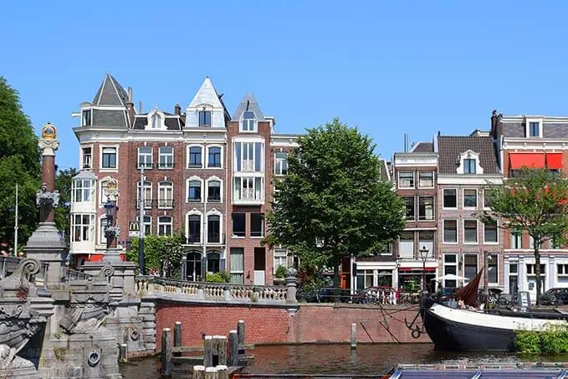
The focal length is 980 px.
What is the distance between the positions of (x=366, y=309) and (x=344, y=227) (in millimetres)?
7962

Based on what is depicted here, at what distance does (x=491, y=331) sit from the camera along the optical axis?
54806mm

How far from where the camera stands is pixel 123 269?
48105 mm

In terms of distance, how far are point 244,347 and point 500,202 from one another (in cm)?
2476

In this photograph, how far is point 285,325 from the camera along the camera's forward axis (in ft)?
200

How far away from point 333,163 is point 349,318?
11.9 meters

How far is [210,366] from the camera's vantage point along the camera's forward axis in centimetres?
3398

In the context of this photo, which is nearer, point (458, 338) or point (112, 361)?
point (112, 361)

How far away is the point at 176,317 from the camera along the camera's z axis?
5602 cm

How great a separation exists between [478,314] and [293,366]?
13.0 metres

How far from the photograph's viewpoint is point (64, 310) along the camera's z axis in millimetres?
36924

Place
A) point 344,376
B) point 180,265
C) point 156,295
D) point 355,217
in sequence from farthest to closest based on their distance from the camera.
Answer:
1. point 180,265
2. point 355,217
3. point 156,295
4. point 344,376

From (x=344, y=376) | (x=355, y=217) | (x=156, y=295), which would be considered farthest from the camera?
(x=355, y=217)

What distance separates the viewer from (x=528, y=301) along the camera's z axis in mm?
59993

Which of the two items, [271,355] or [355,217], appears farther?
[355,217]

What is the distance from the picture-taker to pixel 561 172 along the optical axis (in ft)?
253

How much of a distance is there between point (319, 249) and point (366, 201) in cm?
490

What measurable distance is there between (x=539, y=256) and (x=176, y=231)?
29176 millimetres

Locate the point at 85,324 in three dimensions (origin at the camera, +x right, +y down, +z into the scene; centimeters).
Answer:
(-752, 514, 3809)

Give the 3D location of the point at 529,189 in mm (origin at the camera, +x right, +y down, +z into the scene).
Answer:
(17440, -9, 68531)

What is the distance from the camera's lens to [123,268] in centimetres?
4807

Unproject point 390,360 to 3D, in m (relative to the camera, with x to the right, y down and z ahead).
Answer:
(5.58, 8.99, 51.24)

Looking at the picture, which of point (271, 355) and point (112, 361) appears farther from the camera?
point (271, 355)
